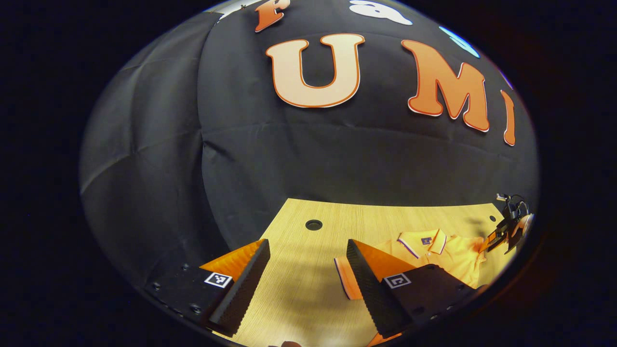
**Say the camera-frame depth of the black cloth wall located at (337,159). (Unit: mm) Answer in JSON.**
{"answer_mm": 487}

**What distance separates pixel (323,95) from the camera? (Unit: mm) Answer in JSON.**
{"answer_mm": 392}

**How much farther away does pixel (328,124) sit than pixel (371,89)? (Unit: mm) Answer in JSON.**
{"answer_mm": 96}

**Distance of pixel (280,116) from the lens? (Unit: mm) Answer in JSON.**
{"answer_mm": 456}

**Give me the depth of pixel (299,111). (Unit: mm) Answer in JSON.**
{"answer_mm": 439}

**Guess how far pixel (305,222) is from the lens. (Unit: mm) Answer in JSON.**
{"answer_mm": 503}

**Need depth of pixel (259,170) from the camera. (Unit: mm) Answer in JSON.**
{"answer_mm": 531}

